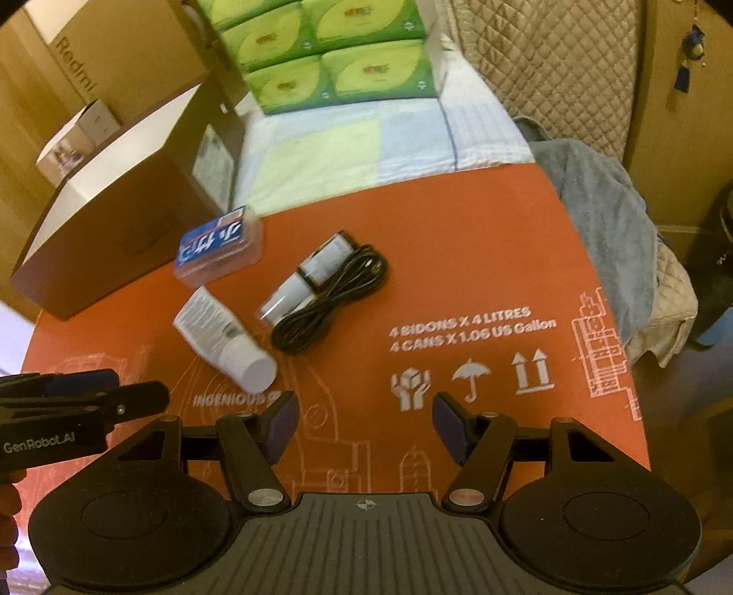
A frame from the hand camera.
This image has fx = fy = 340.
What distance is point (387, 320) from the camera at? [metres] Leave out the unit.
0.226

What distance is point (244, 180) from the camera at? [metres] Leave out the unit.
0.364

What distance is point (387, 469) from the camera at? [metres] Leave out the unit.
0.179

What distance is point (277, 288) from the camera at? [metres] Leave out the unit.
0.268

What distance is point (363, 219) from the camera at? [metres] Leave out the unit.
0.280

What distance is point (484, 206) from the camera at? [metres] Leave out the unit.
0.253

